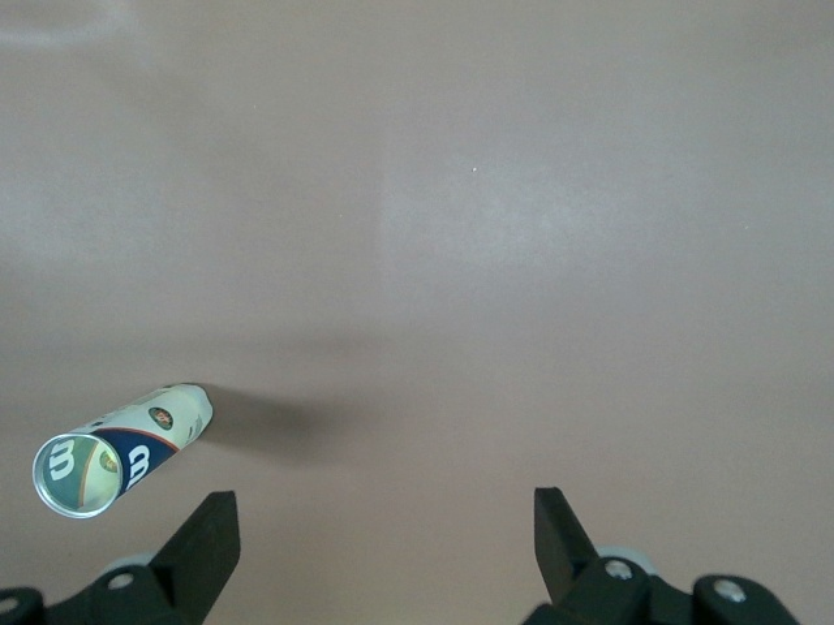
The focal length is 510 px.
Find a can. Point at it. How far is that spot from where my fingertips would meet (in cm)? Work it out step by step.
Where the fingertips would meet: pixel (386, 497), depth ≈ 16.4 cm
Can: pixel (85, 468), depth ≈ 48.3 cm
Ahead = object depth - fingertip depth = 48.3 - 16.4 = 31.9 cm
Right of the fingertips ≈ -31.3 cm
Down from the fingertips ≈ 8.9 cm
Straight-line distance = √(ahead² + right² + down²) = √(31.9² + (-31.3)² + 8.9²) = 45.6 cm
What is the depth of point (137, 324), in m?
0.62
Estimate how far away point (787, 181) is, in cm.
60.1
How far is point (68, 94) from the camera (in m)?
0.60
